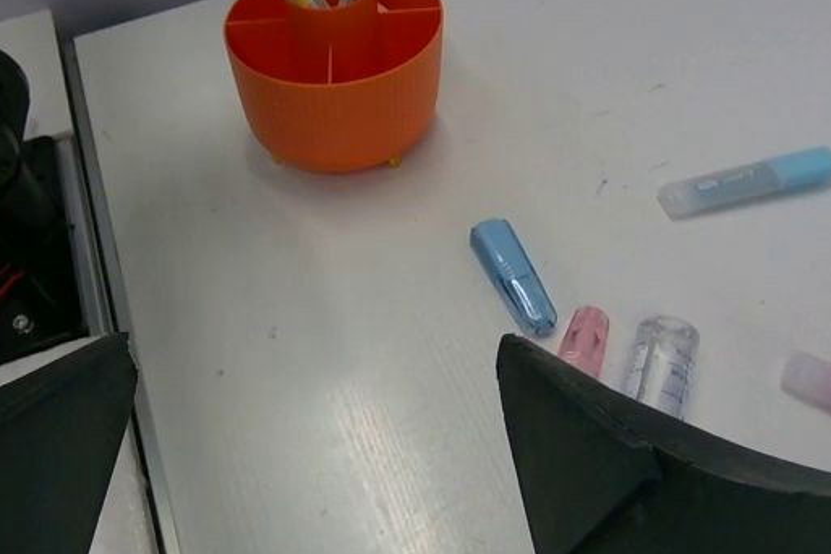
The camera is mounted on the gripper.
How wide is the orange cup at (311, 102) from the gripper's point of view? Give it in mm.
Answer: 133
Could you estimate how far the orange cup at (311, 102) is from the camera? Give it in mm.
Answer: 395
